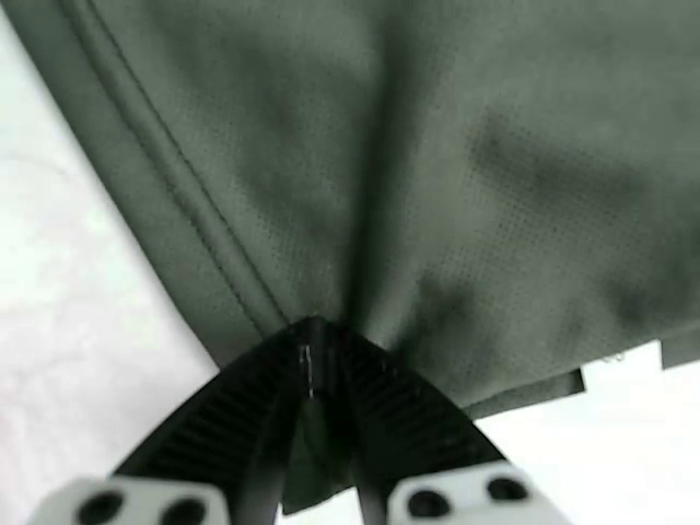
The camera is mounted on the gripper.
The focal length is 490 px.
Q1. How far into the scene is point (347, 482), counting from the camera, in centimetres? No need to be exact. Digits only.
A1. 12

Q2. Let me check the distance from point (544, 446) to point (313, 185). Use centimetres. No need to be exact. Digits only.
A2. 9

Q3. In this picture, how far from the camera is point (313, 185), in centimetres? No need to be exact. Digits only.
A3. 12

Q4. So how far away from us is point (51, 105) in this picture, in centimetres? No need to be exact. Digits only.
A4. 12

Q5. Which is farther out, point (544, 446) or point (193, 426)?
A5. point (544, 446)

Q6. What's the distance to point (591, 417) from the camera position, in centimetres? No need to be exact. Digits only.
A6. 12

